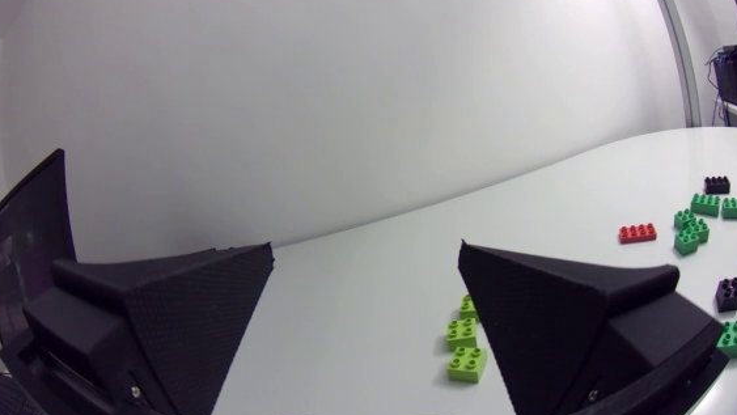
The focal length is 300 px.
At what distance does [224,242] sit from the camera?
840 mm

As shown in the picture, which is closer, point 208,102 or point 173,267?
point 173,267

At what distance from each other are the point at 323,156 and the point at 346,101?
15.6cm

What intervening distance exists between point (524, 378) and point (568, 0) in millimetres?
1095

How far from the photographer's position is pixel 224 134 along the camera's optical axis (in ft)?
2.445

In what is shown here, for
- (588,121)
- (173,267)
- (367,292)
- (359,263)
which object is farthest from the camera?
(588,121)

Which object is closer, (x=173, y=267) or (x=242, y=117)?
(x=173, y=267)

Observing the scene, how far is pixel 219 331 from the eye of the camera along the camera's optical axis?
2.99 inches

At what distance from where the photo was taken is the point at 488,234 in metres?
0.524

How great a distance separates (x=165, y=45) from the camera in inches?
25.98

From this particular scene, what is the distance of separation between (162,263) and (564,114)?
0.990 meters

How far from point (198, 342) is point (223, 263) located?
25 millimetres

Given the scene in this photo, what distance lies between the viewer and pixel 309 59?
0.695 meters

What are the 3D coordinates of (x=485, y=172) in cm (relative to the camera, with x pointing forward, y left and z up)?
(78.6, -32.7, 9.3)

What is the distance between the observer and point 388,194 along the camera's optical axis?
0.800 m

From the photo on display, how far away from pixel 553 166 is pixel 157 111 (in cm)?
120.3

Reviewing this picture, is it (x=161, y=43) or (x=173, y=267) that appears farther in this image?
(x=161, y=43)

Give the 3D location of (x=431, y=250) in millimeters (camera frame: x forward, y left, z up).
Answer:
(547, -117, -82)

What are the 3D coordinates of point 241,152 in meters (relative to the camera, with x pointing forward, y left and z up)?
(0.761, 0.352, 0.146)

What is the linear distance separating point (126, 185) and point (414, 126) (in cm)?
97.6

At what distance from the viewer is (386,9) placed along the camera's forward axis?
25.95 inches

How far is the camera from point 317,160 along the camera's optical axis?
772mm

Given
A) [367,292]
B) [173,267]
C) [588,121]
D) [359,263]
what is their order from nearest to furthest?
[173,267], [367,292], [359,263], [588,121]
